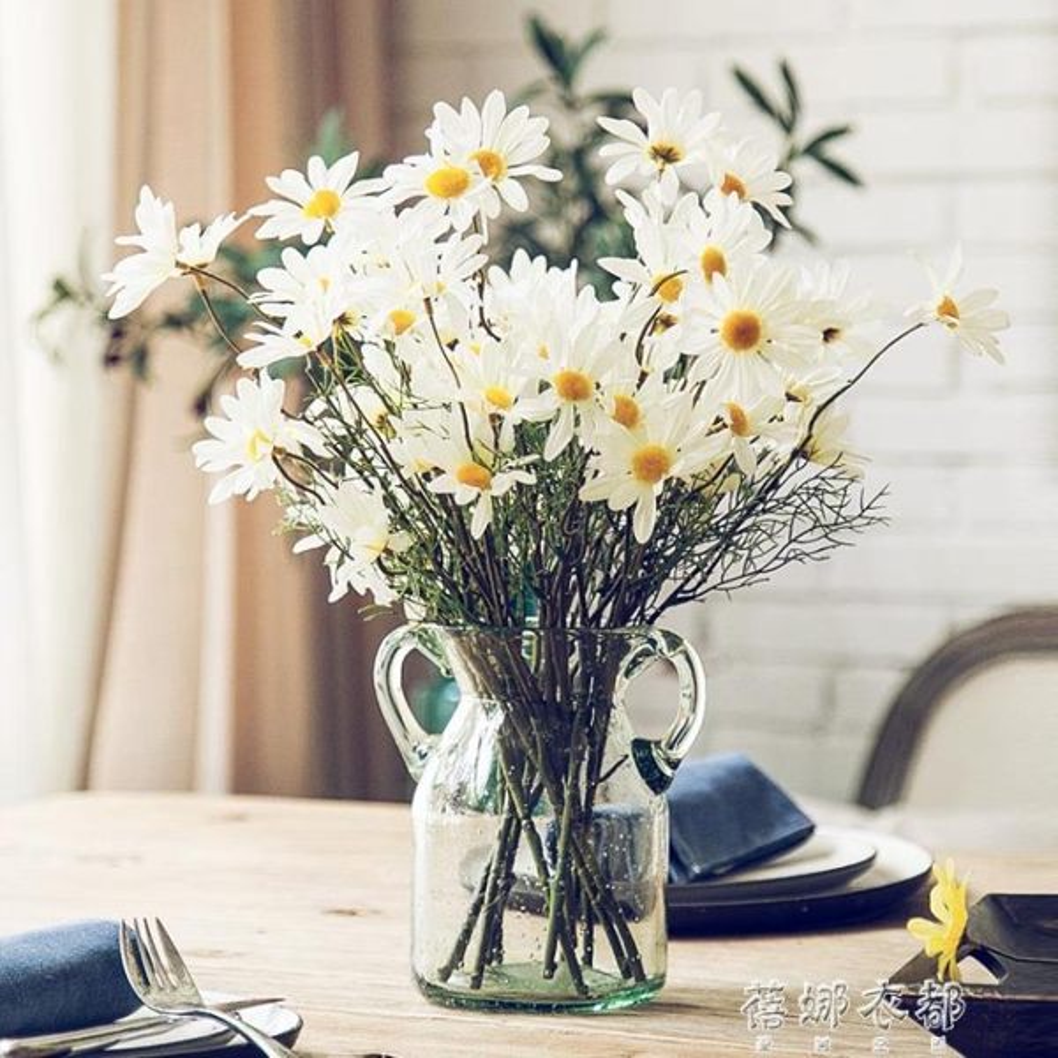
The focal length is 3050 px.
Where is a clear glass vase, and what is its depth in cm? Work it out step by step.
Location: (538, 815)
Edges: (531, 628), (542, 1009)
Apparent span = sqrt((542 - 531)^2 + (1009 - 628)^2) = 381 px
Actual span: about 19.8 cm
Depth = focal length * actual span / apparent span = 3050 * 19.8 / 381 = 158.5 cm
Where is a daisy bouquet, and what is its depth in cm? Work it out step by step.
Location: (545, 415)
Edges: (284, 175), (743, 584)
Apparent span = sqrt((743 - 284)^2 + (584 - 175)^2) = 615 px
Actual span: about 31.3 cm
Depth = focal length * actual span / apparent span = 3050 * 31.3 / 615 = 155.2 cm
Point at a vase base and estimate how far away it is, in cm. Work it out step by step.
Location: (538, 991)
Edges: (420, 990), (656, 993)
Apparent span = sqrt((656 - 420)^2 + (993 - 990)^2) = 236 px
Actual span: about 12.3 cm
Depth = focal length * actual span / apparent span = 3050 * 12.3 / 236 = 159.0 cm
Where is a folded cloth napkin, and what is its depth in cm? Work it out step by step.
Location: (727, 819)
Edges: (669, 829), (794, 804)
Apparent span = sqrt((794 - 669)^2 + (829 - 804)^2) = 127 px
Actual span: about 8.0 cm
Depth = focal length * actual span / apparent span = 3050 * 8.0 / 127 = 192.1 cm
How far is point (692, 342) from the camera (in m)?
1.502
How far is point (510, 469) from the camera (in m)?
1.525
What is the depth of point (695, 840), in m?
1.868
